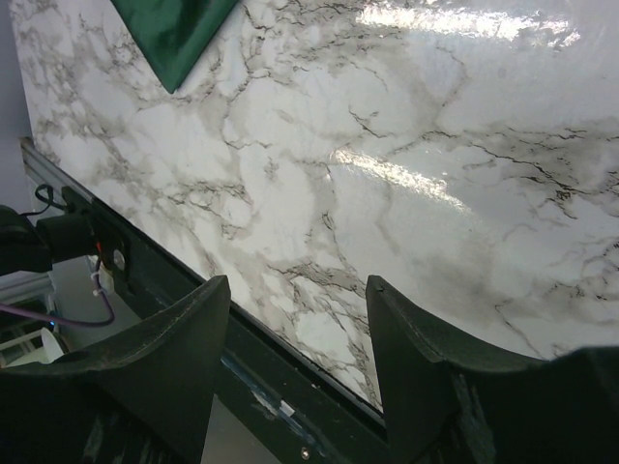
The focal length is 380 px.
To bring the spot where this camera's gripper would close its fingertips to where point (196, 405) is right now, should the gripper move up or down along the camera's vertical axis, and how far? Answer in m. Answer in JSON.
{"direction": "down", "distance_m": 0.028}

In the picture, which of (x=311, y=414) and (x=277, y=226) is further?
(x=311, y=414)

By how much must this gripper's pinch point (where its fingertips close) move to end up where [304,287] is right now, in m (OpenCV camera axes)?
(0.000, 0.022, 0.145)

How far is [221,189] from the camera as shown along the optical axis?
1.079 ft

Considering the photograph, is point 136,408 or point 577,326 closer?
point 136,408

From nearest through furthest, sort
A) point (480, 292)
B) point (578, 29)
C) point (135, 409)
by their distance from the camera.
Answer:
point (135, 409) → point (578, 29) → point (480, 292)

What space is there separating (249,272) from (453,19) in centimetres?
24.0

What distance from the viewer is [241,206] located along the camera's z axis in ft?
1.043

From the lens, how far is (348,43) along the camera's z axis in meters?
0.216

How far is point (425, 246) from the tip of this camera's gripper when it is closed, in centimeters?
10.0

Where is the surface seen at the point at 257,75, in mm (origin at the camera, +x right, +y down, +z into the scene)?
(-39, -112, 268)

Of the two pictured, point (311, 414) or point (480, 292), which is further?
point (311, 414)

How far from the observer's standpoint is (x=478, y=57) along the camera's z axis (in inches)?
6.92

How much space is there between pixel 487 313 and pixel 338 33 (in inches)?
7.05

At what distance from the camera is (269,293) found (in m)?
0.324

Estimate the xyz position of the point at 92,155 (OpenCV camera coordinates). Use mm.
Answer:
(-287, -103, 491)

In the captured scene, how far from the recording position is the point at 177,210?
0.387 m

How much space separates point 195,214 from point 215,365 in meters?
0.262

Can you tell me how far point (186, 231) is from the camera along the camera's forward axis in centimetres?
38.6

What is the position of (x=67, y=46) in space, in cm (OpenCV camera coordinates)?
(-29.7, -22.7, 45.6)

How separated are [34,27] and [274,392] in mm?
567

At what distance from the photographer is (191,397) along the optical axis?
0.101 m

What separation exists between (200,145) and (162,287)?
201 mm

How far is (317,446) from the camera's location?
33.5cm

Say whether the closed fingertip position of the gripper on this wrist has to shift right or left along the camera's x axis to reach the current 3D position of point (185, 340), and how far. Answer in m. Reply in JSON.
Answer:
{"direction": "left", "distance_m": 0.026}

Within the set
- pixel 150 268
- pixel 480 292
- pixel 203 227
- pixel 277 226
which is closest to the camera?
pixel 480 292

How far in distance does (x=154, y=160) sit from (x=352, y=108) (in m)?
0.250
